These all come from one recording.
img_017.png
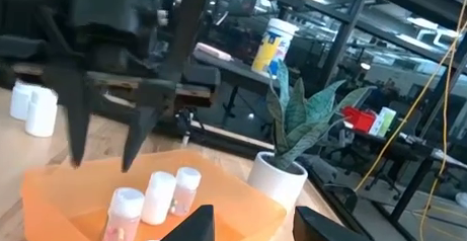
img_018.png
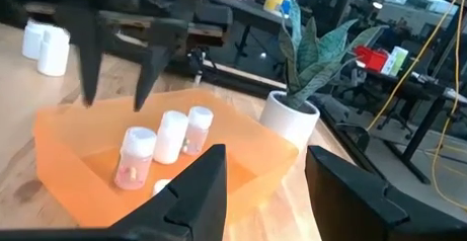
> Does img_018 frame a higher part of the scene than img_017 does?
no
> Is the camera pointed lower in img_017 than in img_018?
no
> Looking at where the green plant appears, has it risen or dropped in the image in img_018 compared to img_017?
risen
